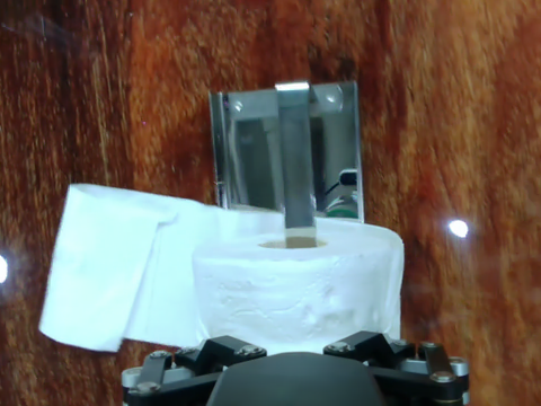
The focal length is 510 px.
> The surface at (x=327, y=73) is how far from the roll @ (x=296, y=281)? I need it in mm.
195 millimeters.
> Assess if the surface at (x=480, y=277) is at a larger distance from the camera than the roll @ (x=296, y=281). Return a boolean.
True
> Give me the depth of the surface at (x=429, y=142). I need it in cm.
36.0 centimeters.
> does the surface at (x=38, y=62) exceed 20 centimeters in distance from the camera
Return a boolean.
True
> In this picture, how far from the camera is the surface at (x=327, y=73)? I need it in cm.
36.2 centimeters.
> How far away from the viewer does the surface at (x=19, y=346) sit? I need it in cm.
38.1 centimeters.
